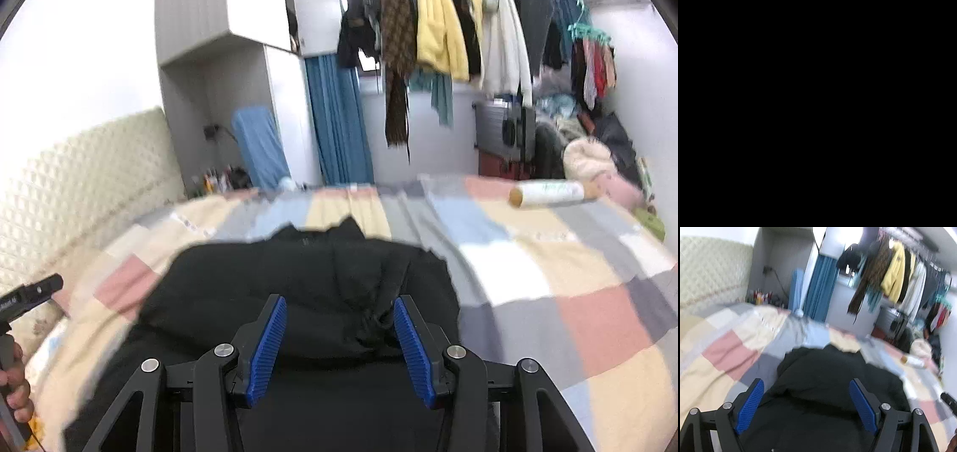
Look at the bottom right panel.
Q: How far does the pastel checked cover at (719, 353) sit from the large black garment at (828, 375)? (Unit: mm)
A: 361
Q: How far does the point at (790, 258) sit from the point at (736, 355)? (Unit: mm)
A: 1164
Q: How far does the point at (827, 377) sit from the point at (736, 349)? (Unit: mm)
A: 357
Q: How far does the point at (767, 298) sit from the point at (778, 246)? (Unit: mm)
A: 614
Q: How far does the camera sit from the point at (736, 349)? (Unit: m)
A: 0.42
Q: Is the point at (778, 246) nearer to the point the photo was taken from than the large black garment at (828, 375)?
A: no
